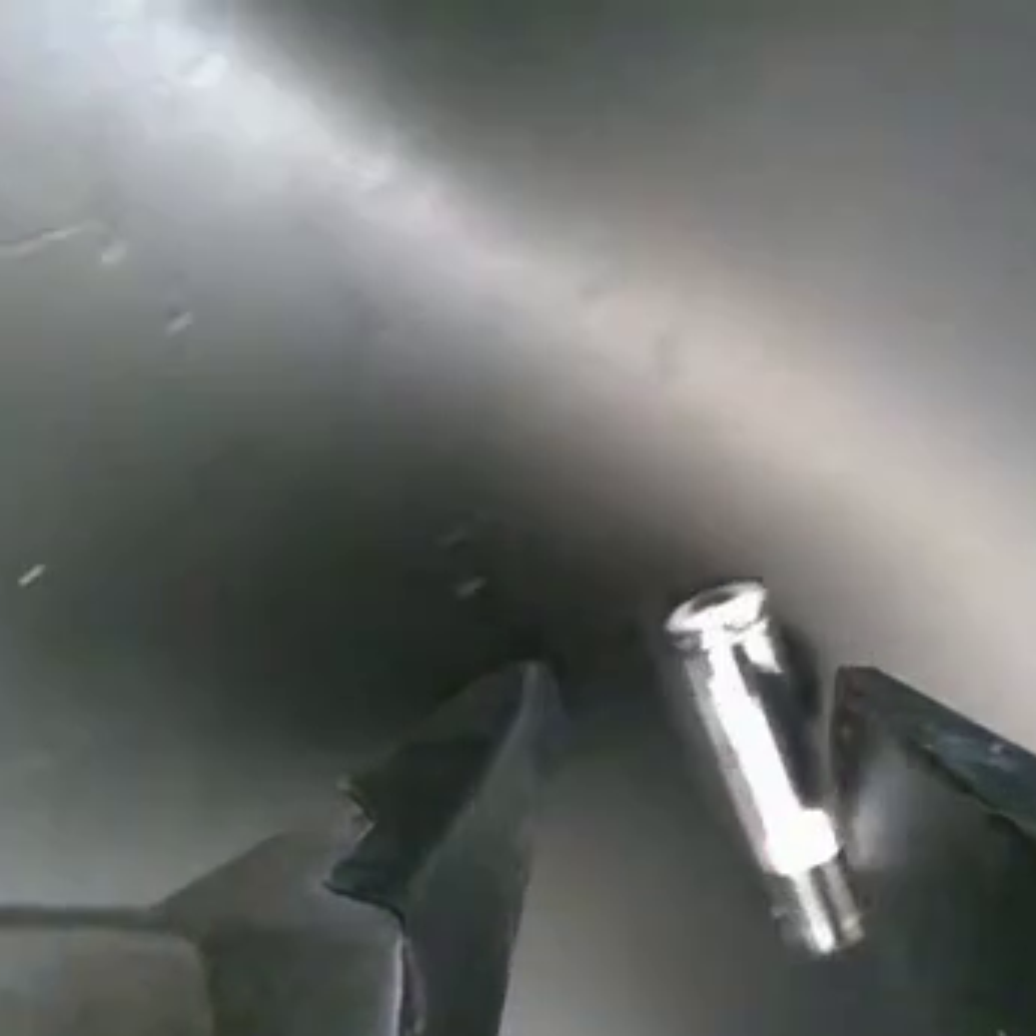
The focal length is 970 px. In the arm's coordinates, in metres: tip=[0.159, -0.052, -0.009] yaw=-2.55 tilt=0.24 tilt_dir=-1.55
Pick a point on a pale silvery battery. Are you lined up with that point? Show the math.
Pale silvery battery: at (752, 761)
Where the gripper would land: (668, 710)
Offset right in the image ~ 0.009 m
Offset up in the image ~ -0.005 m
Image right, in the arm's axes = (cos(yaw), sin(yaw)) = (cos(-2.55), sin(-2.55)) = (-0.830, -0.558)
Image up, in the arm's axes = (-sin(yaw), cos(yaw)) = (0.558, -0.830)
Move = offset right * image right + offset up * image up = 0.009 * (-0.830, -0.558) + (-0.005) * (0.558, -0.830) = (-0.010, -0.001) m
Goal = tip + move = (0.159, -0.052) + (-0.010, -0.001) = (0.149, -0.053) m
Distance to move = sqrt((-0.010)**2 + (-0.001)**2) = 0.010 m
Lined up (within 0.02 m)? 0.010 < 0.02, so yes
